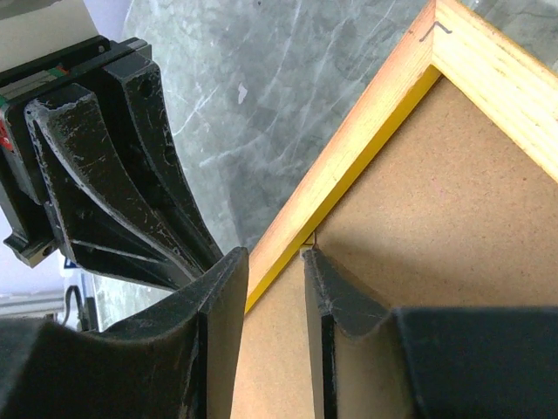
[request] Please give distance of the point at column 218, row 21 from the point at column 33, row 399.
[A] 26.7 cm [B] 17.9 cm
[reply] [A]
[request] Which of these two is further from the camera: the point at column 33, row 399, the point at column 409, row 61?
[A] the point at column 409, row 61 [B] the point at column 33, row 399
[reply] [A]
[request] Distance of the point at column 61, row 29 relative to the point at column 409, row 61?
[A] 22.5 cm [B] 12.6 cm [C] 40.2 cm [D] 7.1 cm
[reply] [B]
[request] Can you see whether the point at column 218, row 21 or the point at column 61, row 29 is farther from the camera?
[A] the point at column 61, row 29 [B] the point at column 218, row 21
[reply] [B]
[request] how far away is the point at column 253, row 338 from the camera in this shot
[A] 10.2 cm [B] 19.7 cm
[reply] [B]
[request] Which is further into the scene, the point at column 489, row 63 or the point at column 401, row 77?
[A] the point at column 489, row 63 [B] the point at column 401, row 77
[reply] [B]
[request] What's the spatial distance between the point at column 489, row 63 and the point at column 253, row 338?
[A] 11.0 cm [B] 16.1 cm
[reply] [B]
